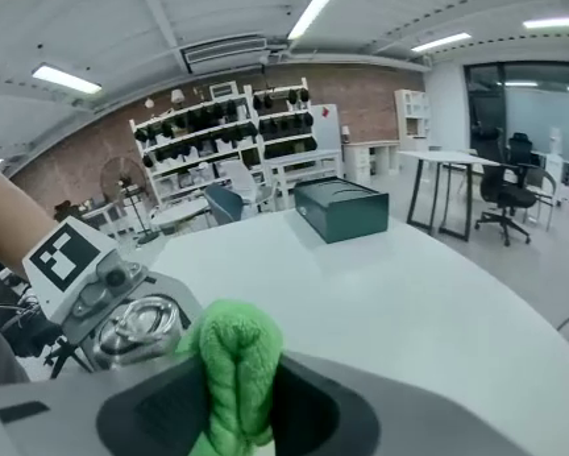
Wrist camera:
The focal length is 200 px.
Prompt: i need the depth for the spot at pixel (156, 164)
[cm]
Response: roughly 297 cm

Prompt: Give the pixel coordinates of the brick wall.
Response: (94, 169)

